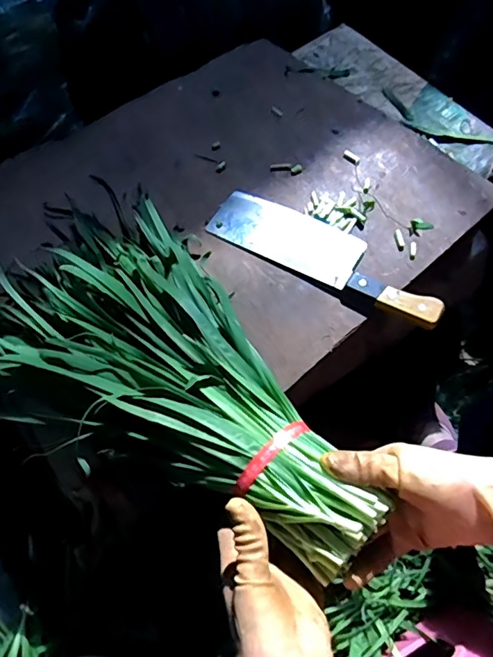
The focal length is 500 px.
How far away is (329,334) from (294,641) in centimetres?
27.5

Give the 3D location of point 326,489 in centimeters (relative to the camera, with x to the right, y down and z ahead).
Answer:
(5.8, 11.7, 36.1)

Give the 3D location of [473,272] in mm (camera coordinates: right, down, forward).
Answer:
(347, -86, 765)

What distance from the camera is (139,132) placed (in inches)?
25.98

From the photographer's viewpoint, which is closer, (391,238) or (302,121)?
(391,238)

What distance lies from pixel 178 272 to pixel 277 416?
0.168m

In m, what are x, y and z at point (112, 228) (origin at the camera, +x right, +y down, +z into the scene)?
(-0.156, -0.116, 0.580)

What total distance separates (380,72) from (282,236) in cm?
30.9

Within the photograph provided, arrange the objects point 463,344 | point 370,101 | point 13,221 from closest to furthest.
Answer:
point 13,221 → point 370,101 → point 463,344

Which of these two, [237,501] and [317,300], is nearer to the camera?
[237,501]

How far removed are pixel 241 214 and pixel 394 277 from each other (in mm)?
188

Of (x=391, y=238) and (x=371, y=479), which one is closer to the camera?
(x=371, y=479)

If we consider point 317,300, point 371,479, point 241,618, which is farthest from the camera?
point 317,300

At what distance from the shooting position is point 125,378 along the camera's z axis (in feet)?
1.425

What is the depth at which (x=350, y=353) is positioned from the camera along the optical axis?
2.376 feet

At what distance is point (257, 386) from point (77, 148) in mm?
456

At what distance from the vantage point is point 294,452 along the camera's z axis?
0.383 metres

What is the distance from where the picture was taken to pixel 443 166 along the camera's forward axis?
0.595 meters

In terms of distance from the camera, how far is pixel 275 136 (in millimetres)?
632

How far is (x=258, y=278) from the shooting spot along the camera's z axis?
54.2 centimetres

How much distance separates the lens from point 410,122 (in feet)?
2.112

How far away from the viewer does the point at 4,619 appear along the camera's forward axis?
1.954ft

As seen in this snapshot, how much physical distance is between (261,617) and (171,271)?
11.57 inches
